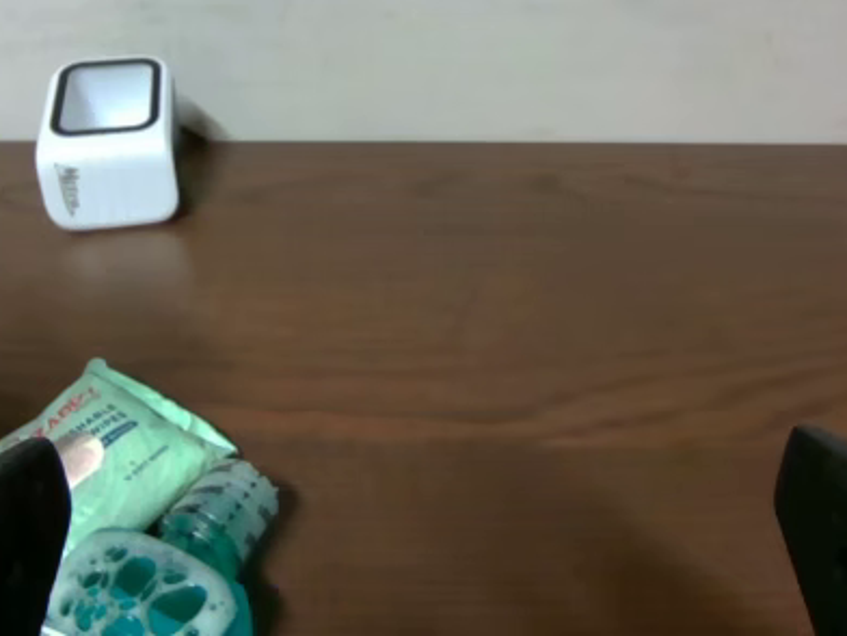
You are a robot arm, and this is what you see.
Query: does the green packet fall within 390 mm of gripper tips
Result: yes
